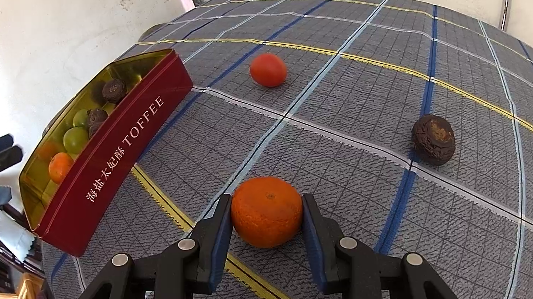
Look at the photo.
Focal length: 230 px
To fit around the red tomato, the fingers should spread 4 centimetres.
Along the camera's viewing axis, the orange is 10 centimetres out.
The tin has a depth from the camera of 17 centimetres.
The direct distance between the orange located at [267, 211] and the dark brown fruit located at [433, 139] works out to 11 centimetres.
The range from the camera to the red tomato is 20 centimetres.
